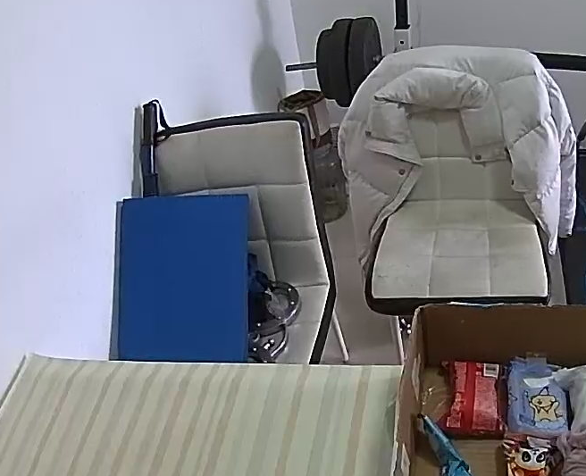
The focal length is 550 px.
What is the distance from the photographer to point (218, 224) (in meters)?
1.18

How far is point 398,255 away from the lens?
1324 mm

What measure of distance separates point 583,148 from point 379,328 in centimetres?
109.2

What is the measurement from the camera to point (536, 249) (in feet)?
4.03

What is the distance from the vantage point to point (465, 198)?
56.03 inches

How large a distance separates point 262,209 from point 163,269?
25.6 cm

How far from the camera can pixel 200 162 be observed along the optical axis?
4.020 ft

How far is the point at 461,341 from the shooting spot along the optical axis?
62.6 centimetres

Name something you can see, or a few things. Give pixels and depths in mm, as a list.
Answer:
- blue star pack [539,405]: 553 mm
- open cardboard box [561,330]: 576 mm
- cartoon pouch [531,471]: 484 mm
- grey cloth [585,458]: 448 mm
- blue board [181,271]: 1159 mm
- red pack [473,397]: 580 mm

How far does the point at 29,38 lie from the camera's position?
2.817 feet

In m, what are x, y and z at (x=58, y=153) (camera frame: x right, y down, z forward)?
(-0.450, -0.172, 0.973)

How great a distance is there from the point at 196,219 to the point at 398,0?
102.8 centimetres

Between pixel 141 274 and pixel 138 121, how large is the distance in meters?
0.34

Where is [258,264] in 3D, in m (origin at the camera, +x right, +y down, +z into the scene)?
(-0.083, 0.062, 1.323)

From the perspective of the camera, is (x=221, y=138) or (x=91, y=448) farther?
(x=221, y=138)

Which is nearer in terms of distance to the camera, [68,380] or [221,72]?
[68,380]

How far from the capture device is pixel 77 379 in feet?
2.64
